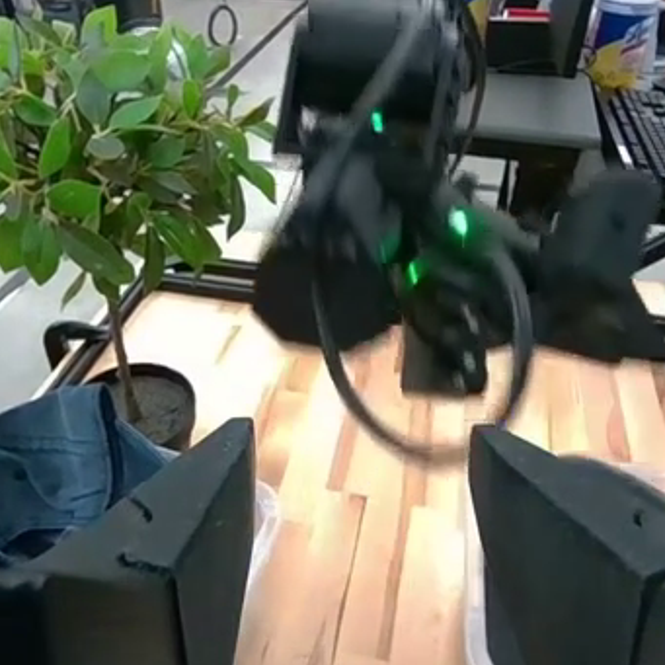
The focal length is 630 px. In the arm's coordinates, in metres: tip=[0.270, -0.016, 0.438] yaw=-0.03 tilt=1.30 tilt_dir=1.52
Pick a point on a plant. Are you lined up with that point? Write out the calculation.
Plant: pixel (80, 129)
Where the gripper would land, going straight down: below the picture
Error right in the picture ≈ -0.147 m
Error up in the picture ≈ 0.297 m
Picture right, in the arm's axes = (cos(yaw), sin(yaw)) = (cos(-0.03), sin(-0.03)) = (1.000, -0.030)
Picture up, in the arm's axes = (-sin(yaw), cos(yaw)) = (0.030, 1.000)
Move = error right · picture right + error up · picture up = -0.147 · (1.000, -0.030) + 0.297 · (0.030, 1.000) = (-0.138, 0.301) m
New position = tip + move = (0.270, -0.016) + (-0.138, 0.301) = (0.132, 0.285) m
Length of the move = √((-0.138)² + 0.301²) = 0.331 m
Lined up (within 0.02 m)? 0.331 ≥ 0.02, so no
